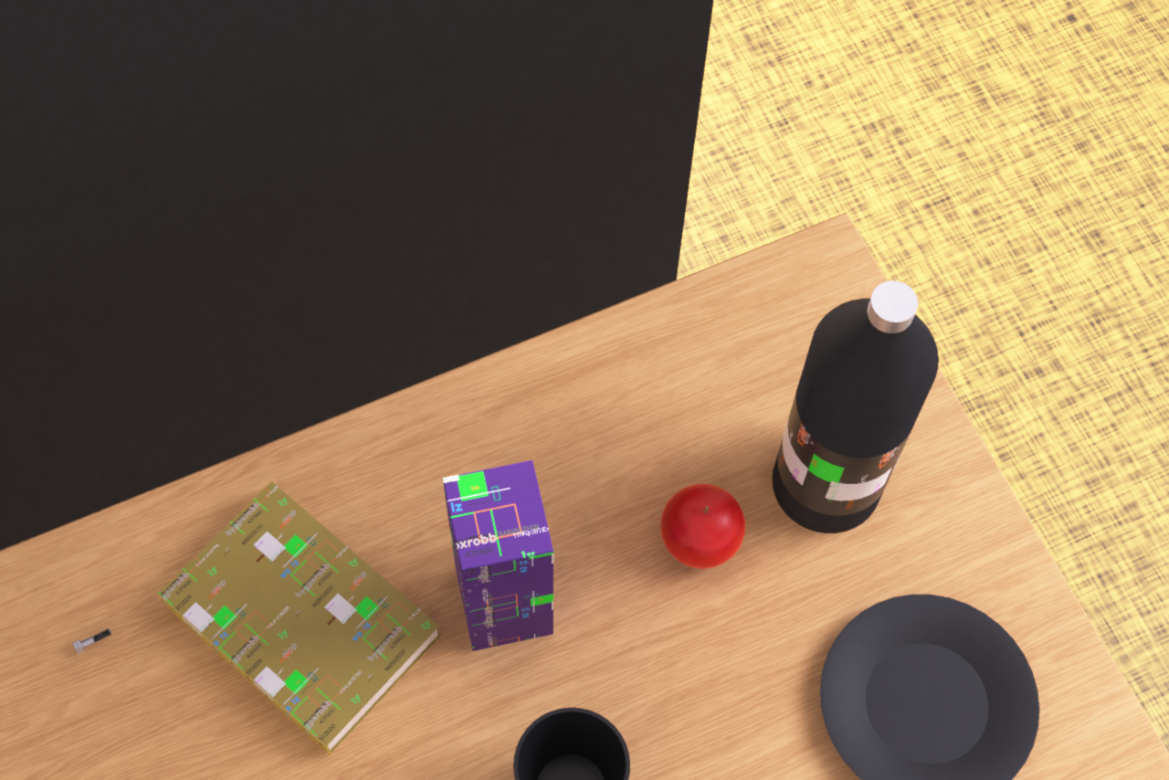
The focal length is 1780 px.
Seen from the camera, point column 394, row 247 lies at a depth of 182 cm.
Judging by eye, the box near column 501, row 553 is 120 cm from the camera.
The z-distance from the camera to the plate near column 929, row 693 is 135 cm.
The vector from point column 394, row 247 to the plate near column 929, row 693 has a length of 75 cm.
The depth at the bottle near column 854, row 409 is 120 cm.
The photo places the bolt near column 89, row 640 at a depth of 136 cm.
